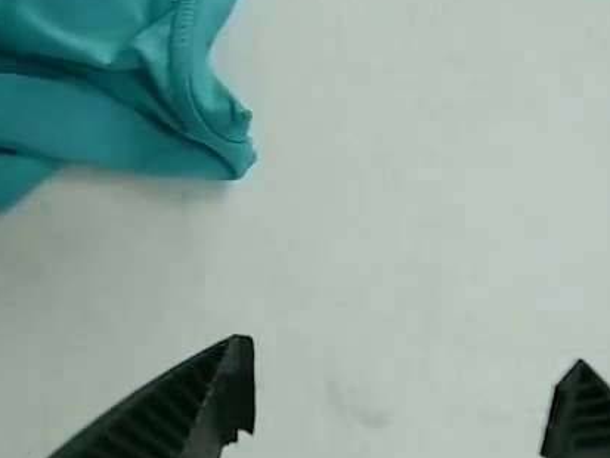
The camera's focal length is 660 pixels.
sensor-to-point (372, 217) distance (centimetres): 31
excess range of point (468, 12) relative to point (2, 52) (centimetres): 8
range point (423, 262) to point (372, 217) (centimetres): 3
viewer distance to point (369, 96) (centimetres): 33
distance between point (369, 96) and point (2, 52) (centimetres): 16
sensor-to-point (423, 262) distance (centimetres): 31
